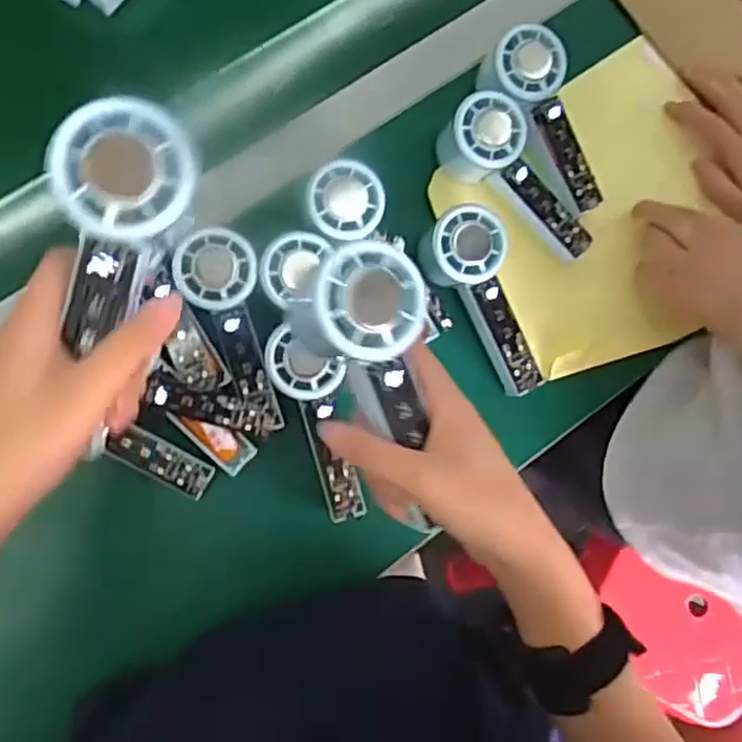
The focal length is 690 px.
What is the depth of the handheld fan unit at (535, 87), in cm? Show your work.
Edges: (494, 46), (602, 200)
Real size: about 15.2 cm
Apparent size = sqrt((602 - 494)^2 + (200 - 46)^2) = 188 px
Depth = focal length * real size / apparent size = 690 * 15.2 / 188 = 55.8 cm
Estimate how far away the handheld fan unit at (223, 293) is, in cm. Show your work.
Edges: (239, 234), (272, 430)
Real size: about 14.4 cm
Apparent size = sqrt((272 - 239)^2 + (430 - 234)^2) = 199 px
Depth = focal length * real size / apparent size = 690 * 14.4 / 199 = 49.9 cm
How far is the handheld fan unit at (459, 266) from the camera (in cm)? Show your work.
Edges: (434, 224), (543, 382)
Real size: about 15.0 cm
Apparent size = sqrt((543 - 434)^2 + (382 - 224)^2) = 192 px
Depth = focal length * real size / apparent size = 690 * 15.0 / 192 = 53.9 cm
